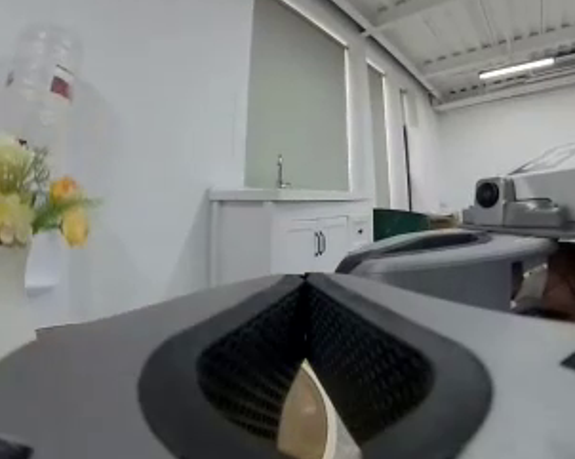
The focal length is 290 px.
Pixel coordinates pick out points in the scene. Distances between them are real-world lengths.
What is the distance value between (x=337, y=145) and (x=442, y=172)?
3.39 metres

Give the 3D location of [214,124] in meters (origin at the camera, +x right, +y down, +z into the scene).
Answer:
(-0.437, -0.589, 1.569)

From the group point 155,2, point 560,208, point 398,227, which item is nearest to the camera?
point 560,208

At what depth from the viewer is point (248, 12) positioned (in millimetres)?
1634

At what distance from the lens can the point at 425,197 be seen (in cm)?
443.2

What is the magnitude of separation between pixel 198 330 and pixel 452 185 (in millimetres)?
5812

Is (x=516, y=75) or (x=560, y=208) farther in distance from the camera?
(x=516, y=75)

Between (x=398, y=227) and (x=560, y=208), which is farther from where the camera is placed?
(x=398, y=227)

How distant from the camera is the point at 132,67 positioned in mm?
1172

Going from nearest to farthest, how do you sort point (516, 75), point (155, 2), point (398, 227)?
point (155, 2) < point (398, 227) < point (516, 75)

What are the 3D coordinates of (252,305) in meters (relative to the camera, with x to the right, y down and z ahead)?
(-0.011, 0.024, 0.092)

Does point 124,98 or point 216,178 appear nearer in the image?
point 124,98

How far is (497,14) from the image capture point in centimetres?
237.0

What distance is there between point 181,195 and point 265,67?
1178 millimetres

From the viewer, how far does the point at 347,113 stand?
9.260ft

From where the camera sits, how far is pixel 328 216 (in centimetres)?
160.5

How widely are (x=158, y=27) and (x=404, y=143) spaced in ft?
12.44

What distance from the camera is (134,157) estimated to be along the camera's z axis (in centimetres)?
126.6

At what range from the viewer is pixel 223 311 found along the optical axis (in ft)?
0.28

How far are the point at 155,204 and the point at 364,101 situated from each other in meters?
2.55

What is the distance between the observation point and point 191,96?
1.44 meters

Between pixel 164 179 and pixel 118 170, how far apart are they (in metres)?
0.24

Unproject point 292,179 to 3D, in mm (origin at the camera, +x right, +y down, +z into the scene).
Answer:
(36, -376, 2213)
